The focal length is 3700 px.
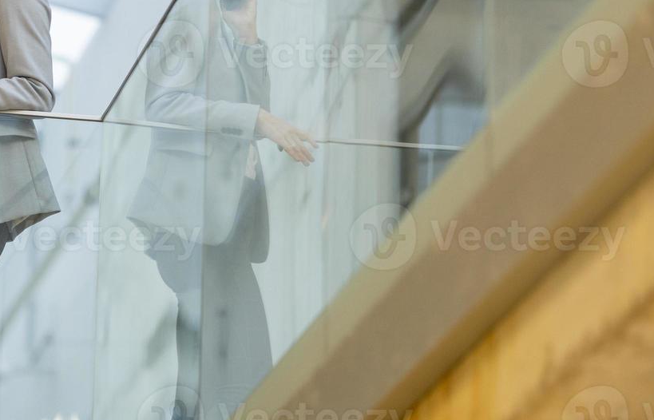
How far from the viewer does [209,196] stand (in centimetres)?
780

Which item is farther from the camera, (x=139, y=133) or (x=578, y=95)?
(x=139, y=133)

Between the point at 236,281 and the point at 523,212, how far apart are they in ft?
9.36

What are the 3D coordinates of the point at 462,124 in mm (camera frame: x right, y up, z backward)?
(188, 119, -5140)

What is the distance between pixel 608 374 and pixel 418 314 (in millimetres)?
765

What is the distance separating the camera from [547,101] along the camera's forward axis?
4486 mm

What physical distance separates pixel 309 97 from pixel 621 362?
91.3 inches

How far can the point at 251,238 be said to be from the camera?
23.7ft

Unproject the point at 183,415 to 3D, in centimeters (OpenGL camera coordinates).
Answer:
(-31, -44, -788)

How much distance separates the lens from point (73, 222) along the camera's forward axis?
937 centimetres

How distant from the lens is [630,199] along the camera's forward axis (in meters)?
4.16

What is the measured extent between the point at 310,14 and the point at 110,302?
2584mm

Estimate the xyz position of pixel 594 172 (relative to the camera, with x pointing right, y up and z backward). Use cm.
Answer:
(30, 4, -418)

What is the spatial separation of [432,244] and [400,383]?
0.28 metres

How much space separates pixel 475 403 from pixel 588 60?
767mm

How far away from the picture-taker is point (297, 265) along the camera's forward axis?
21.6 feet

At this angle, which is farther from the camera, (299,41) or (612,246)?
(299,41)

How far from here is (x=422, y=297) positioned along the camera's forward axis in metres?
5.14

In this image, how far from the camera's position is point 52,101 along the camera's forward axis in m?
9.24

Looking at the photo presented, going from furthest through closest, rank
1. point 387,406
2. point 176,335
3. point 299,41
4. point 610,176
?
1. point 176,335
2. point 299,41
3. point 387,406
4. point 610,176

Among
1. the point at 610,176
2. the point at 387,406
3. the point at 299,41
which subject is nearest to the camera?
the point at 610,176

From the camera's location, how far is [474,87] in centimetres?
508

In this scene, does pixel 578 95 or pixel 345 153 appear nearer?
pixel 578 95
